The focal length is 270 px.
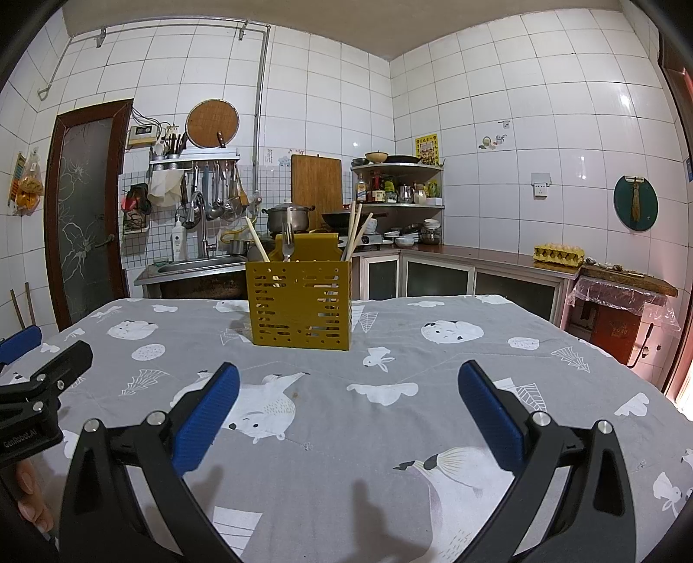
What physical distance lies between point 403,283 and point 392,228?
30.42 inches

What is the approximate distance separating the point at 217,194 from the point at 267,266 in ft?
4.650

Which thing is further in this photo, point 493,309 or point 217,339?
point 493,309

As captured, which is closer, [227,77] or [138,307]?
[138,307]

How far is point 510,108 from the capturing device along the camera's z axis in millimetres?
1329

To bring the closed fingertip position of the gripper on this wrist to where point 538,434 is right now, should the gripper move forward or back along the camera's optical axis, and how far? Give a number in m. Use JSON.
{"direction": "back", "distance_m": 0.076}

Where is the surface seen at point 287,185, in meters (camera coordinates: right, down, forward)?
(-0.429, -0.707, 1.780)

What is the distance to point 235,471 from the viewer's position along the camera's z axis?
0.523 feet

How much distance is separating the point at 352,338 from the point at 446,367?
0.157 meters

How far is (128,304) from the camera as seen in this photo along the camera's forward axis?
1.696ft

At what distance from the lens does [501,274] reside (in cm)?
116.2

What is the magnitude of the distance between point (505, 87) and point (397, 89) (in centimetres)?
115.7

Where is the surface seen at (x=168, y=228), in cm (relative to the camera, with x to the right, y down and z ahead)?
(-111.1, -34.5, 136.5)

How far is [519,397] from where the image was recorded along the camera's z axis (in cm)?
23.4

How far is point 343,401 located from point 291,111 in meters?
2.036

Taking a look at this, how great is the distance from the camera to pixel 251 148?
1572mm

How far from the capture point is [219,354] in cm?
35.4

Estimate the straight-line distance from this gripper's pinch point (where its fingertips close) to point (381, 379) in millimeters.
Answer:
193

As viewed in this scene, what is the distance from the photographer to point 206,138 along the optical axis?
53.61 inches

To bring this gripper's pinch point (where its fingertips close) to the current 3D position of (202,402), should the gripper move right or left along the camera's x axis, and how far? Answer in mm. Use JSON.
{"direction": "left", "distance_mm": 50}

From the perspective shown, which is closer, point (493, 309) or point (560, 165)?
point (493, 309)

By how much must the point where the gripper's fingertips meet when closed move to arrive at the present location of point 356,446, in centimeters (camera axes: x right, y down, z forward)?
(0.7, 10.3, 7.0)

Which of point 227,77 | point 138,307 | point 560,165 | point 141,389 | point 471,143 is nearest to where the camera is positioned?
point 141,389

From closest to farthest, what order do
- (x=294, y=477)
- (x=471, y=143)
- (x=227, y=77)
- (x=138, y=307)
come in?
(x=294, y=477) < (x=138, y=307) < (x=227, y=77) < (x=471, y=143)

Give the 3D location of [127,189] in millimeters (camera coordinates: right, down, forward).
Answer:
(-1347, -581, 1140)

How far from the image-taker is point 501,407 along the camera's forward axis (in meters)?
0.070

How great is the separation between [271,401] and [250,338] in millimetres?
175
